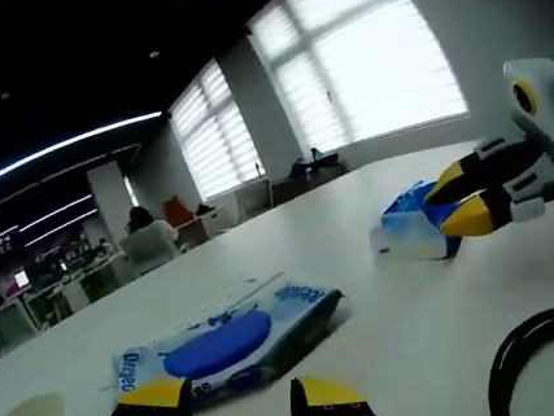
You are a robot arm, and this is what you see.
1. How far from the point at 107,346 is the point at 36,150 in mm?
It's about 3846 mm.
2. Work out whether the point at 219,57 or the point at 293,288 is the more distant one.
The point at 219,57 is further.
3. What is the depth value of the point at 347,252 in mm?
About 386 mm.
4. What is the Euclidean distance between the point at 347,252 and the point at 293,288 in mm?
They're about 145 mm apart.
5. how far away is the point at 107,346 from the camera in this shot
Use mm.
Estimated at 326 mm.
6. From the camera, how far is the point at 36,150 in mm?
It's 2593 mm away.
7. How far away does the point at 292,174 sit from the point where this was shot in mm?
2640 mm.
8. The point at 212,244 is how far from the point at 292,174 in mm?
1838 mm
